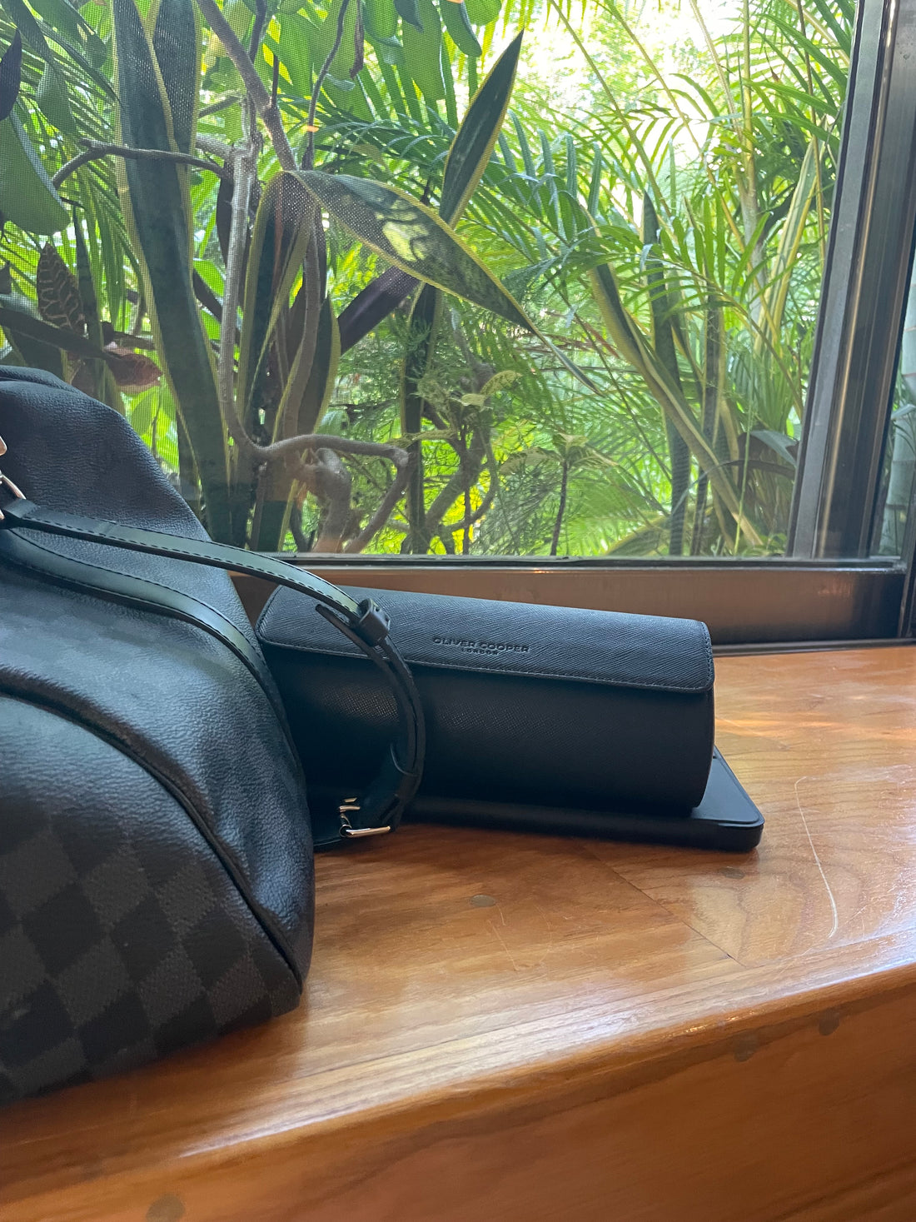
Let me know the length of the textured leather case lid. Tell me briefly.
166 mm end to end.
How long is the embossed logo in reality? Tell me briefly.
It's about 36 mm long.
